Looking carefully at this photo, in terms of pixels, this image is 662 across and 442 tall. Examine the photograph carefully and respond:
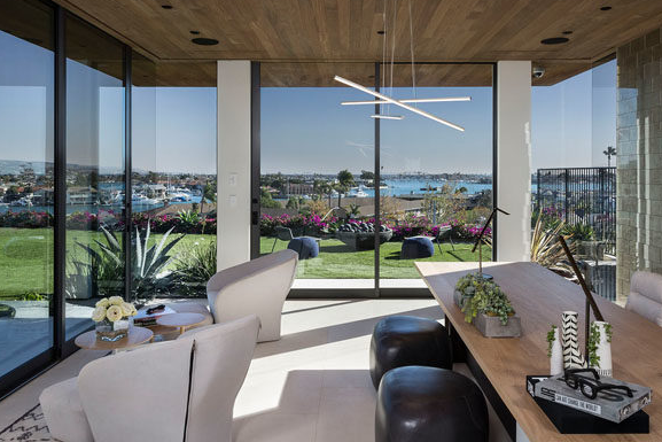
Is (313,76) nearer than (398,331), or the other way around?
(398,331)

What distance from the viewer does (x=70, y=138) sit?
5315 millimetres

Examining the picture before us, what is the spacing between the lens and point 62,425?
3.39m

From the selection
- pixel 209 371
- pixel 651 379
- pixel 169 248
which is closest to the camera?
pixel 651 379

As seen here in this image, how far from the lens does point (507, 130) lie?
732 centimetres

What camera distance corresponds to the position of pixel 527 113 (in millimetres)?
7323

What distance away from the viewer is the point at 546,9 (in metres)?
5.03

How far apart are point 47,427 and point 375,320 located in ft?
11.2

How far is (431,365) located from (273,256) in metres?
2.29

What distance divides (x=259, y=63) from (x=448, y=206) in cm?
277

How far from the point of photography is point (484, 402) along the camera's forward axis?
289 cm

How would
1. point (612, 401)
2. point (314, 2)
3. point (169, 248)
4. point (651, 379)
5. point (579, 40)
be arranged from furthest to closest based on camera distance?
point (169, 248), point (579, 40), point (314, 2), point (651, 379), point (612, 401)

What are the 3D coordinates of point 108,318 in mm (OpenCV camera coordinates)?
(-1286, 568, 3793)

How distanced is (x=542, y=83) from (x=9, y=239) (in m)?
6.27

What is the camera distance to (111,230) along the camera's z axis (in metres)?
6.34

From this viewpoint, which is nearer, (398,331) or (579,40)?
(398,331)

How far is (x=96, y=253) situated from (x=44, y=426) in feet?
8.07

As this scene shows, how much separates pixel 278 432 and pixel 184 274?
4.58m

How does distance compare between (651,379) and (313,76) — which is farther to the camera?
(313,76)

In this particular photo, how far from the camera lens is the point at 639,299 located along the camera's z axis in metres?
3.51

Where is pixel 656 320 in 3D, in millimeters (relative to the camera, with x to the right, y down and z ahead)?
(1702, 520, 3231)

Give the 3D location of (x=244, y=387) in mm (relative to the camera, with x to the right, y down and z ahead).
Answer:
(-584, 1136, 4387)

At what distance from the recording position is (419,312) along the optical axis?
6724 millimetres
